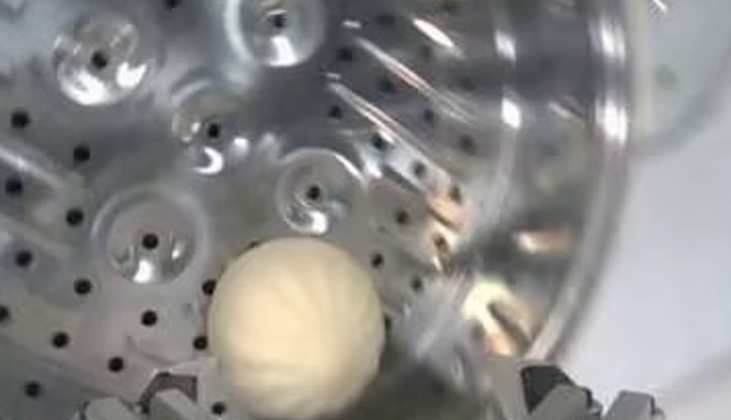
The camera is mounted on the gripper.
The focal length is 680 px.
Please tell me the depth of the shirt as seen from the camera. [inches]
This photo doesn't show any shirt.
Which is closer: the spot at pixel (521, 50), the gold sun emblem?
I can't tell, because I don't see any gold sun emblem.
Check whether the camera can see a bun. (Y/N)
Y.
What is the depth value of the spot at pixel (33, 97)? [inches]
It's about 9.6 in away.
